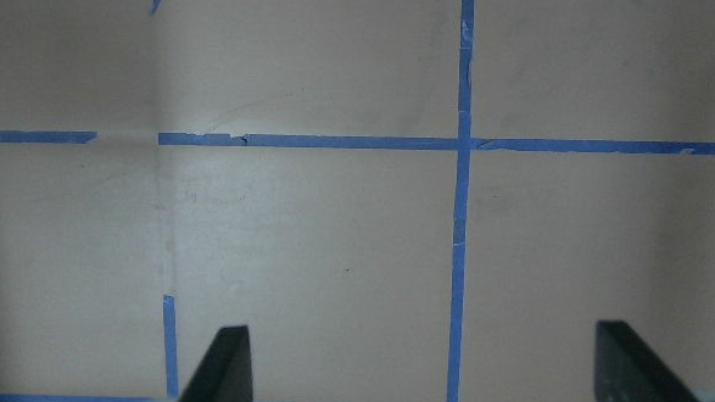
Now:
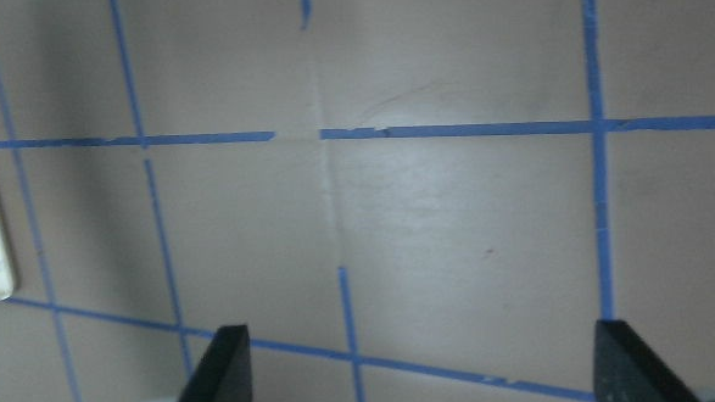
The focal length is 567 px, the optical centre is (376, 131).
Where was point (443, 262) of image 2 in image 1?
[295, 284]
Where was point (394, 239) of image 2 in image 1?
[239, 260]
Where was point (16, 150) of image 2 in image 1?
out of view
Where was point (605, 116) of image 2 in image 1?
[471, 135]
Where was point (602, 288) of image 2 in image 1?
[455, 302]
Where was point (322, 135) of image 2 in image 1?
[161, 140]
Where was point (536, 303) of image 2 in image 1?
[390, 322]
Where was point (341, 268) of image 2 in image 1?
[168, 297]
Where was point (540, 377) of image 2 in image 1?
[387, 399]
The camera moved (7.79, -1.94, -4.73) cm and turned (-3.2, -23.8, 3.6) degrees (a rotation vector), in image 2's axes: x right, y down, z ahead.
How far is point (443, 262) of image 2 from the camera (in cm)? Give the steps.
Same point in image 1: (295, 284)
Lens distortion: small
Corrected for the turn = (295, 284) rotated by (3.2, 23.8, -3.6) degrees = (544, 252)
Disparity in x = 544 − 443 = 101 px
Pixels from centre = 544 − 376 = 168 px
Depth = (focal length × move right − pixels from centre × move ahead) / disparity = (567 × 7.79 − 168 × (-4.73)) / 101 = (4416.93 − (-794.64)) / 101 = 5211.57 / 101 = 51.6 cm
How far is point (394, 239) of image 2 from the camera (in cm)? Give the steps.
Same point in image 1: (239, 260)
Lens distortion: small
Corrected for the turn = (239, 260) rotated by (3.2, 23.8, -3.6) degrees = (486, 226)
Disparity in x = 486 − 394 = 92 px
Pixels from centre = 486 − 376 = 110 px
Depth = (focal length × move right − pixels from centre × move ahead) / disparity = (567 × 7.79 − 110 × (-4.73)) / 92 = (4416.93 − (-520.3)) / 92 = 4937.23 / 92 = 53.7 cm
